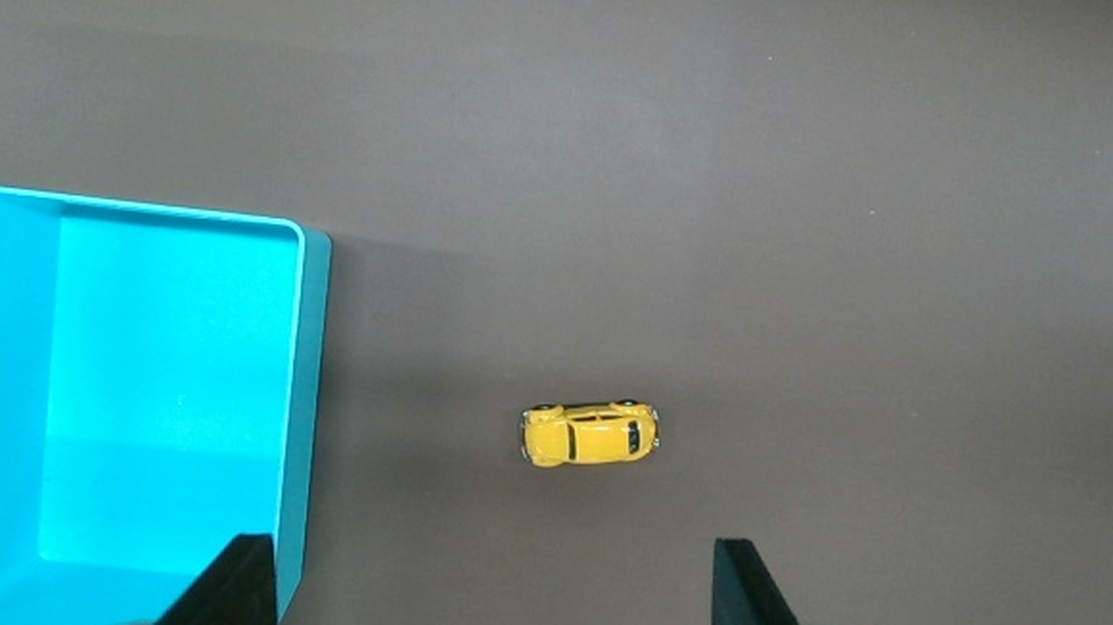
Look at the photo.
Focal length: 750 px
I'm curious how wide the yellow beetle car is. Roughly is fine. Reply in plain English.
=> To grasp the yellow beetle car, the gripper must open about 0.04 m.
Give the true size of the yellow beetle car along its longest axis. Roughly is fine. Reply in plain English.
=> End to end, the yellow beetle car spans about 0.11 m.
What's the straight distance from the cyan bin at (127, 384) over to the yellow beetle car at (600, 432)? Roughly is fine. Reply in plain English.
=> In the real scene, the cyan bin at (127, 384) and the yellow beetle car at (600, 432) are separated by 0.39 m, point to point.
